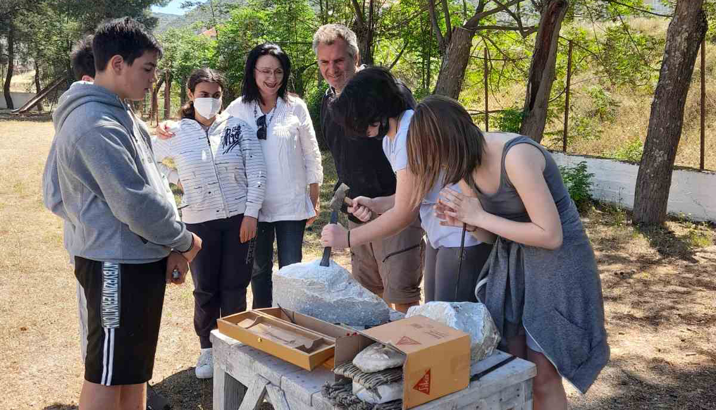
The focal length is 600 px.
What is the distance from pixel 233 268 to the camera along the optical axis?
10.3 feet

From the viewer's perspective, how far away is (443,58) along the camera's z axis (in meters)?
8.98

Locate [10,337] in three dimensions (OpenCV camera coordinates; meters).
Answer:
(-2.25, 0.86, 3.87)

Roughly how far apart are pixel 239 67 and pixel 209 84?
13.9 m

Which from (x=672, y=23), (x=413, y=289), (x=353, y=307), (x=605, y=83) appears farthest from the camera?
(x=605, y=83)

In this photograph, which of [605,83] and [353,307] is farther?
[605,83]

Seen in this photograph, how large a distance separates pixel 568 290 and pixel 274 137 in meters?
1.86

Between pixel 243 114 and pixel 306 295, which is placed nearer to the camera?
pixel 306 295

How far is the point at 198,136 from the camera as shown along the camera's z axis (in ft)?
10.2

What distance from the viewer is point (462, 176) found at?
1.87 meters

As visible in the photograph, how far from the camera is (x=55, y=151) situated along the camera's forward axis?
7.04 ft

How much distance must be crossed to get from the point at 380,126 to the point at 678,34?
5.31m

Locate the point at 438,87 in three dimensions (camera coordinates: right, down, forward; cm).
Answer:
(119, -173, 878)

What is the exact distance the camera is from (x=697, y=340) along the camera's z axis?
385 cm

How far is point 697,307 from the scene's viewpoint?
443cm

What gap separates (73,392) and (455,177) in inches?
98.8

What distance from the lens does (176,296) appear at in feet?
15.3

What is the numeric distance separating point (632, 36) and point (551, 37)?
13.0 feet

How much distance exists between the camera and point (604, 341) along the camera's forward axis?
190cm

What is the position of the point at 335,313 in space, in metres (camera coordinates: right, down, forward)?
(-0.08, 0.37, 2.01)

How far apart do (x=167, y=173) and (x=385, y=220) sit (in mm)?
1644

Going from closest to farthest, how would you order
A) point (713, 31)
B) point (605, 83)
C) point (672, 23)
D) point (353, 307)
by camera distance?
point (353, 307) → point (672, 23) → point (713, 31) → point (605, 83)

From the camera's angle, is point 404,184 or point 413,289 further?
point 413,289
